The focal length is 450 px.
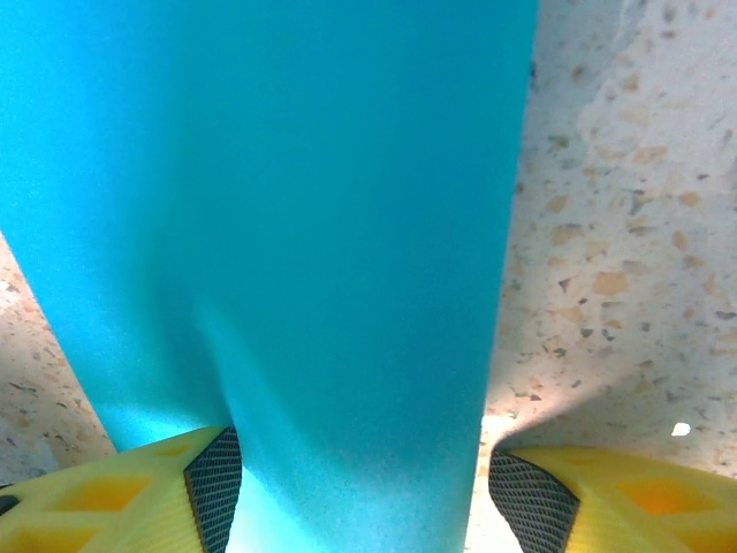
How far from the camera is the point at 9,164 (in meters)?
0.07

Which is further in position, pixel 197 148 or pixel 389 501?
pixel 389 501

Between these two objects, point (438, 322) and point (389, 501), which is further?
point (389, 501)

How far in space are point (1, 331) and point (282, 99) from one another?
0.269 feet

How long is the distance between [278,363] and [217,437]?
0.02 meters

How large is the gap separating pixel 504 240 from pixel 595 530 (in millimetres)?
41

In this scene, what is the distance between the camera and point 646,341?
0.07 m

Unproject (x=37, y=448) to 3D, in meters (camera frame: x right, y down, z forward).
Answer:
(-0.086, 0.043, 0.116)

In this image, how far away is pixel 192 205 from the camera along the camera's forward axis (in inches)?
2.68

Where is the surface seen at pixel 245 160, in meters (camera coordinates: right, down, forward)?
(-0.017, -0.017, 0.063)

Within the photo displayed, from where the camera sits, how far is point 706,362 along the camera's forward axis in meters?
0.07

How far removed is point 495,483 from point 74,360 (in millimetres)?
89

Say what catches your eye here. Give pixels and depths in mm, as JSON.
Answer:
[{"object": "paper", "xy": [289, 173], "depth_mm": 63}]

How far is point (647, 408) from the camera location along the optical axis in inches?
2.89

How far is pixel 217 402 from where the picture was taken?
0.296 feet

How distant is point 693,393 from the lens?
0.230 feet

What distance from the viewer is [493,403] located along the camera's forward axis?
0.08 meters
